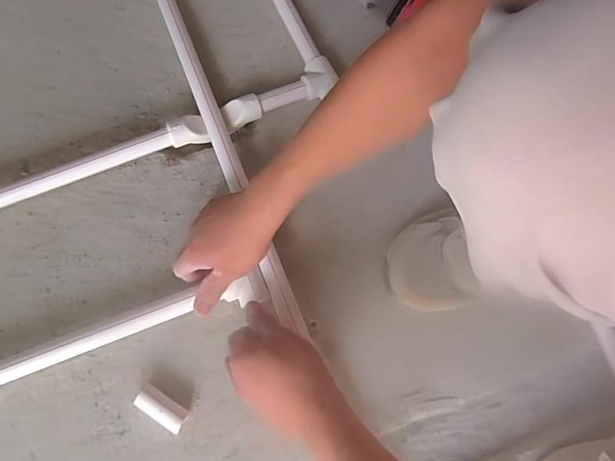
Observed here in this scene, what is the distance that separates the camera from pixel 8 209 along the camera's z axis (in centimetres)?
54.5

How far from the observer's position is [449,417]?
595 millimetres

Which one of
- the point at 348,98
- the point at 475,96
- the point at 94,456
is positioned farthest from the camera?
the point at 94,456

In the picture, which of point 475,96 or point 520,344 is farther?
point 520,344

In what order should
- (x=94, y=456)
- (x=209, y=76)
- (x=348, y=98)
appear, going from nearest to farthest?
(x=348, y=98) → (x=94, y=456) → (x=209, y=76)

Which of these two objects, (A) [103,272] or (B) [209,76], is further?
(B) [209,76]

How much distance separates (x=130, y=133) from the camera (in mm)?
600

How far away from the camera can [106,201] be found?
570 millimetres

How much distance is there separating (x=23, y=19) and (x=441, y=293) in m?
0.700

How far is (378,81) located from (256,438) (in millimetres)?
396

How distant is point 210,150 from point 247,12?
0.782ft

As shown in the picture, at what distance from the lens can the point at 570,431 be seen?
0.602 meters

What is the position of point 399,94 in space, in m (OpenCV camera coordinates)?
(0.079, -0.121, 0.404)

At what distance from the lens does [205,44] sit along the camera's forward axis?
0.645 meters

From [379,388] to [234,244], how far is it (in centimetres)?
24.8

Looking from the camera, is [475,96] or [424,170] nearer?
[475,96]

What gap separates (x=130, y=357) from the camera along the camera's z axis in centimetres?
53.2

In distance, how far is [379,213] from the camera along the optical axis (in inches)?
23.71

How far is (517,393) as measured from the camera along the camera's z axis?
61.4cm

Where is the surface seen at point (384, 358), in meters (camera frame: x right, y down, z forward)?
(0.085, 0.144, 0.576)

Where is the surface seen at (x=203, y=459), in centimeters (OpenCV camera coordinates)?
(-11.6, 24.4, 52.0)

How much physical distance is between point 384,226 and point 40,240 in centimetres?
43.7

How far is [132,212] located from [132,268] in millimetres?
73
